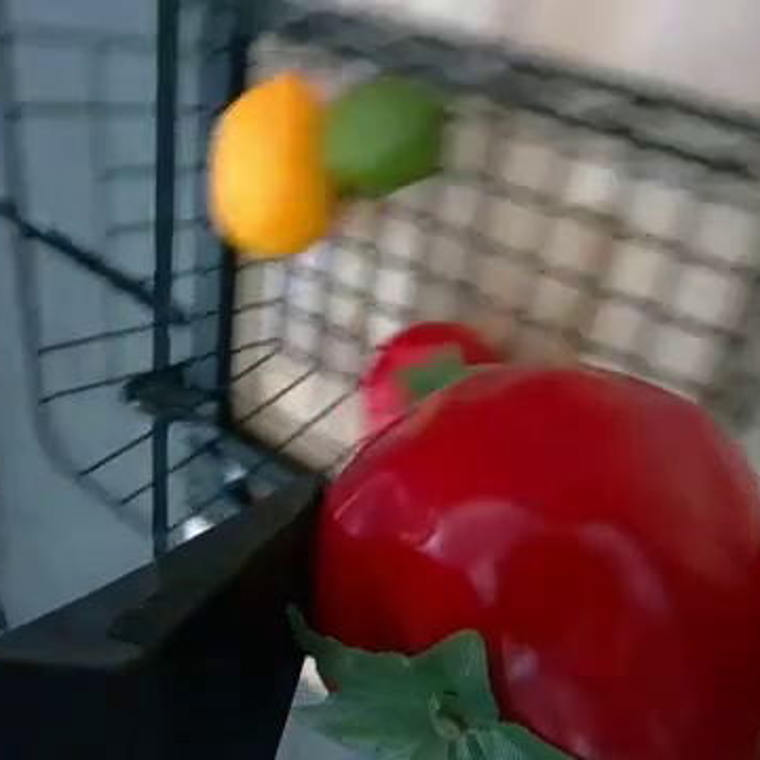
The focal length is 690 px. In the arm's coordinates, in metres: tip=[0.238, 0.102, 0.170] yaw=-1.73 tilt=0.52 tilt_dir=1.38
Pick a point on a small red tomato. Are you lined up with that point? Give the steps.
Small red tomato: pixel (431, 349)
Where the gripper would land: (546, 505)
Offset right in the picture ~ -0.113 m
Offset up in the picture ~ -0.022 m, after correcting for the viewing angle (in raw pixels, the point is above the landing spot)
Picture right, in the arm's axes = (cos(yaw), sin(yaw)) = (cos(-1.73), sin(-1.73)) = (-0.159, -0.987)
Picture up, in the arm's axes = (-sin(yaw), cos(yaw)) = (0.987, -0.159)
Move = offset right * picture right + offset up * picture up = -0.113 * (-0.159, -0.987) + (-0.022) * (0.987, -0.159) = (-0.004, 0.115) m
Target = tip + move = (0.238, 0.102) + (-0.004, 0.115) = (0.234, 0.217) m
Length of the move = sqrt((-0.004)**2 + 0.115**2) = 0.115 m
Lined up (within 0.02 m)? 0.115 >= 0.02, so no
